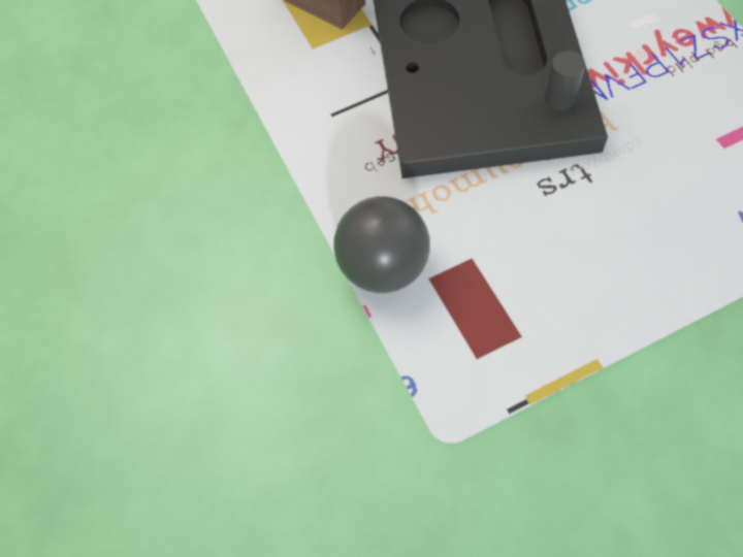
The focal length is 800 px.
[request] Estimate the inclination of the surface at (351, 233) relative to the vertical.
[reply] 53°
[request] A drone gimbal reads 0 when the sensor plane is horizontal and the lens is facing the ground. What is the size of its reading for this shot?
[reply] 26°
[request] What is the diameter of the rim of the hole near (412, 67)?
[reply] 0.9 centimeters
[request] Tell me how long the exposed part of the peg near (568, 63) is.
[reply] 3.3 centimeters
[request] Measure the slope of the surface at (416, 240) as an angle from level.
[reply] 51°
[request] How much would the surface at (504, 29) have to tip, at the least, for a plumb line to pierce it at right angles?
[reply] 0°
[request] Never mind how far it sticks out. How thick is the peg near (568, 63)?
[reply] 2.0 centimeters
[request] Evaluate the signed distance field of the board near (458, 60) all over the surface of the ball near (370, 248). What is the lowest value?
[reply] 3.8 centimeters
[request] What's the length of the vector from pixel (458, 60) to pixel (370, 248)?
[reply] 17.4 centimeters
